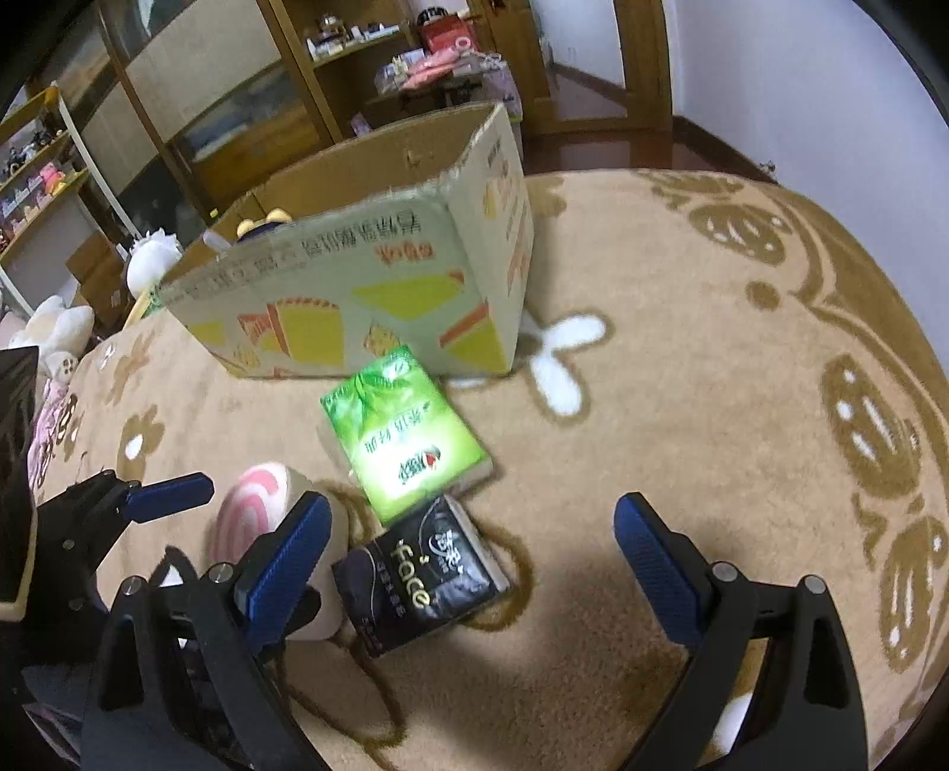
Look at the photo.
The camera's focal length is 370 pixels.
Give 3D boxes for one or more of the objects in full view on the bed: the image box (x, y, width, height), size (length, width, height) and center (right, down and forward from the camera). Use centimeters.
- green tissue pack: [321, 346, 171, 180], [7.0, 5.1, 3.9], [-3.0, 2.6, 16.6] cm

